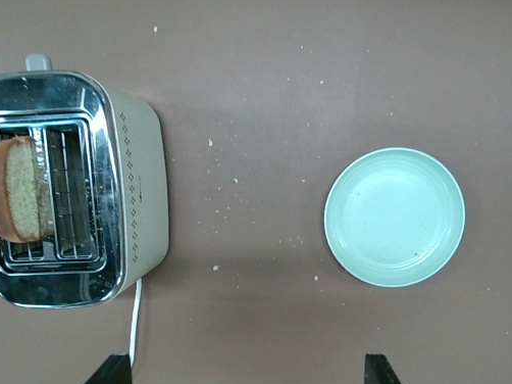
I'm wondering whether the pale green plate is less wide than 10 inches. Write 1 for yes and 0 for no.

1

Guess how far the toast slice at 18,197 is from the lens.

around 14.7 inches

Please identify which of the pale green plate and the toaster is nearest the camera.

the toaster

